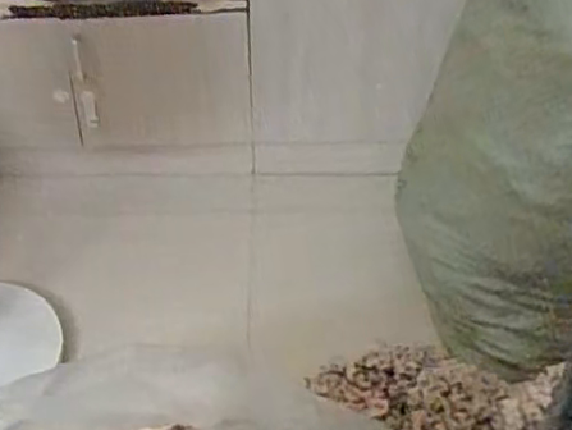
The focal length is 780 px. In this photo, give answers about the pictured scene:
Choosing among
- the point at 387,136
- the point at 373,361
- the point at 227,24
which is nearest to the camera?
the point at 373,361

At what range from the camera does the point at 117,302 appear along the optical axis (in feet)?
5.932

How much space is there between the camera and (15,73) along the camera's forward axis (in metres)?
1.360

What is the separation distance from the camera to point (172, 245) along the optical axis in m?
1.751

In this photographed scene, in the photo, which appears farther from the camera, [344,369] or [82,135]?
[82,135]

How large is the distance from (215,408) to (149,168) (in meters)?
0.941

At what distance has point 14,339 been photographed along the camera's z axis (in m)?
1.312

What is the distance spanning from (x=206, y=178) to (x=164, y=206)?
0.368 ft

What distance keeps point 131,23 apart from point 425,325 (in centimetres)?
75.2

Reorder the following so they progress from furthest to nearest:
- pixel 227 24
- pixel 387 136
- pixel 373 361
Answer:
pixel 387 136 > pixel 227 24 > pixel 373 361

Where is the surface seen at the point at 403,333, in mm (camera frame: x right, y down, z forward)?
(205, 206, 1461)

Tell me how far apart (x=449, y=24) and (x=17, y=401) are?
97.4cm

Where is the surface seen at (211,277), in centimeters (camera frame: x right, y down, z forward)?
(-16.7, 13.5, 175.2)

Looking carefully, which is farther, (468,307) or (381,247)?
(381,247)

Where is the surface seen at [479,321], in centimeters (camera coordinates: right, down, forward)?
(31.3, 17.1, 136.4)

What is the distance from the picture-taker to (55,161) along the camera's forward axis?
5.325ft

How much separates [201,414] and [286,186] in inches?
37.21

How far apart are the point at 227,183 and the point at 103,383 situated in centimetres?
92.0

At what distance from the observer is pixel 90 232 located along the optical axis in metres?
1.740

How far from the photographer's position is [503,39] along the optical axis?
1.186 metres

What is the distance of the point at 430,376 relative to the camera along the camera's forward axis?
3.815ft

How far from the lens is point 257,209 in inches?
67.40

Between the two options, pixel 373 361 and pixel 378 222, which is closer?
pixel 373 361
